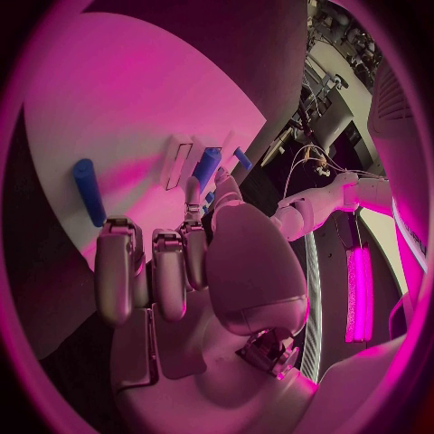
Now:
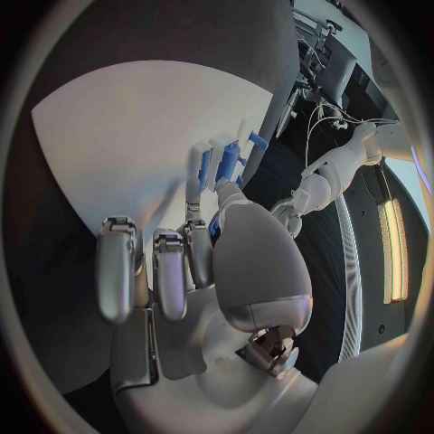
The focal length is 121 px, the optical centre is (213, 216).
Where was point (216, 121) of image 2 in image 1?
[203, 120]
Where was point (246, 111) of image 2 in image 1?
[236, 124]
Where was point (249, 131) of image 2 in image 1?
[235, 146]
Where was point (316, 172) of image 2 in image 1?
[292, 204]
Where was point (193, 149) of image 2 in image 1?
[171, 137]
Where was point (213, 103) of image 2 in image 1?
[204, 99]
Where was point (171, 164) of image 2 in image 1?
[145, 143]
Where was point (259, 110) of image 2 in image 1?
[250, 130]
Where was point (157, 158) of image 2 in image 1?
[131, 131]
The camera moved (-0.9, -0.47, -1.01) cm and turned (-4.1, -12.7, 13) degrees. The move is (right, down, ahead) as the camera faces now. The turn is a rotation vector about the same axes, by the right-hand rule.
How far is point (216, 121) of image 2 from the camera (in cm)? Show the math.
In image 1: (203, 120)
Lens distortion: too large to triangulate
Depth by eye ~ 12.6 cm
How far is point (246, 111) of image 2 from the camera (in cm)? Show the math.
In image 1: (236, 124)
Lens distortion: too large to triangulate
Depth by eye ~ 17.1 cm
